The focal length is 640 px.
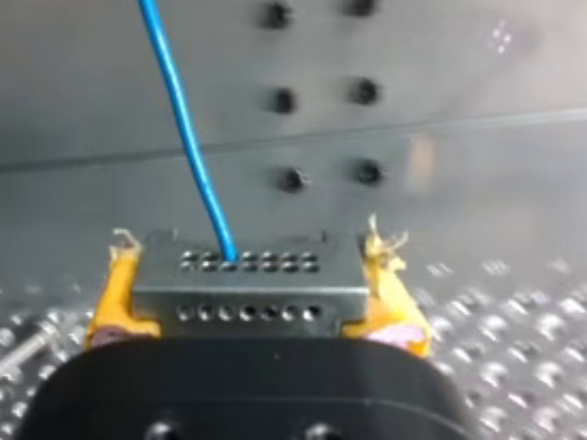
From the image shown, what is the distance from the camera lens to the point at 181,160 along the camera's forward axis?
256 millimetres

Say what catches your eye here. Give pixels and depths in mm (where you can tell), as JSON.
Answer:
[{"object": "grey metal connector", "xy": [245, 281], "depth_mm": 116}, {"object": "blue cable", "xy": [181, 109]}]

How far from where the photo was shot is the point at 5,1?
25.2 cm

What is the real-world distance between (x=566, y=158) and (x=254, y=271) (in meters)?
0.153

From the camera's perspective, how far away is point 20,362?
0.299 metres

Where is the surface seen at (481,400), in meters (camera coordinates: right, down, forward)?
(0.075, 0.072, 0.260)

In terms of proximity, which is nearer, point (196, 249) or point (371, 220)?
point (196, 249)

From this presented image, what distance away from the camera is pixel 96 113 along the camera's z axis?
25.7cm

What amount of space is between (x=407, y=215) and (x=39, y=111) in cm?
15.7

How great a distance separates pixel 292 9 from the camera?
0.764 ft

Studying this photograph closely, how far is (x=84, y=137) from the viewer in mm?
261

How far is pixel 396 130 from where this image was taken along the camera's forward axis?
0.781 feet

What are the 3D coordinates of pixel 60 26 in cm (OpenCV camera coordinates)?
(-9.3, -7.7, 25.0)

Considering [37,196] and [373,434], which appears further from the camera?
[37,196]

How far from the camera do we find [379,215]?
24.8 cm

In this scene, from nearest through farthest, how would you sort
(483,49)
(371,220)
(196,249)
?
(196,249)
(483,49)
(371,220)

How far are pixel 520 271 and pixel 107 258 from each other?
168 mm

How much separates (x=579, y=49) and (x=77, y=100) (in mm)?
187
